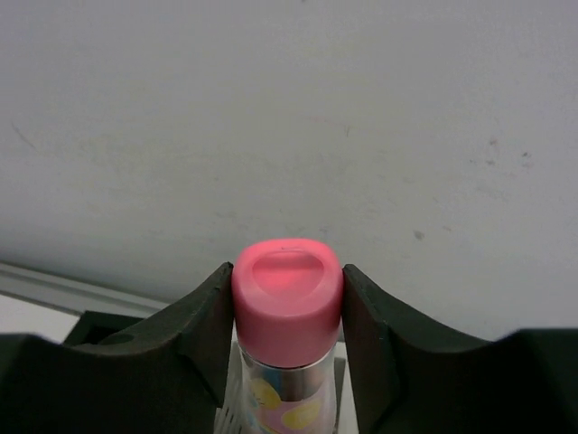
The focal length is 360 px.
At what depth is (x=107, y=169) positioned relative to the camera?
1.147 feet

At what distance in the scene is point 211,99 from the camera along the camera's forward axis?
0.257m

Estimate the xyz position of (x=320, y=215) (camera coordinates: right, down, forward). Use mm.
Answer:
(20, -5, 297)

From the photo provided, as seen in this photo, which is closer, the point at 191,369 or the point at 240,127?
the point at 191,369

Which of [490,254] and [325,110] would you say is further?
[490,254]

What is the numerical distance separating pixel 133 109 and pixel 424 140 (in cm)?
22.7

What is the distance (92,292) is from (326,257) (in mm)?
464

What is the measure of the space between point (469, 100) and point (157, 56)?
20.8cm

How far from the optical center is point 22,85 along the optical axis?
31.2 cm

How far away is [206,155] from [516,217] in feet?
0.776

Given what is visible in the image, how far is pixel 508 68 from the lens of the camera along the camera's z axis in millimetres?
186

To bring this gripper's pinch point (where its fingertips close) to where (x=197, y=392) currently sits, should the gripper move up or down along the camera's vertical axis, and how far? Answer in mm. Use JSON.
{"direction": "down", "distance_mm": 19}

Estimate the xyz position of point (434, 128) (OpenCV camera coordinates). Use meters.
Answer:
(0.086, -0.057, 0.219)

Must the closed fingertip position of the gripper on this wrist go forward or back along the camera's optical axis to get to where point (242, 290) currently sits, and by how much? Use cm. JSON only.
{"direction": "back", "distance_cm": 2.6}

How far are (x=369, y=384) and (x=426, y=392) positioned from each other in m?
0.042

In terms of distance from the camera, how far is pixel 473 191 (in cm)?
23.8

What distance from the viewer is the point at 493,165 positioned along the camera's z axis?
0.222 m

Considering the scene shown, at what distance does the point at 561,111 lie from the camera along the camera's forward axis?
7.50 inches

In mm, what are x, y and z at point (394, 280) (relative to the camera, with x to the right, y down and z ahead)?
(88, 53, 319)

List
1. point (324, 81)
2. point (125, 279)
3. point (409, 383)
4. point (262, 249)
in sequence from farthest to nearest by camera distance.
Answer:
point (125, 279), point (324, 81), point (262, 249), point (409, 383)

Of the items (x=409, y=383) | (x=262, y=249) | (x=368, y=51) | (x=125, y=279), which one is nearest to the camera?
(x=409, y=383)

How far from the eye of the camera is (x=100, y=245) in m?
0.450

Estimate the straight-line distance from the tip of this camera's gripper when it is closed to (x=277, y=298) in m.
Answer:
0.030

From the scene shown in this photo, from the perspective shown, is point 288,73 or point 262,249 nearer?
point 262,249

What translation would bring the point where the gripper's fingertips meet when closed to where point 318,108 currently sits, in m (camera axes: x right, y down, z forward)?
(0.018, -0.096, 0.086)

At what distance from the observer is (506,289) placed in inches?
11.15

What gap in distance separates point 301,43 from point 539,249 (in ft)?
0.705
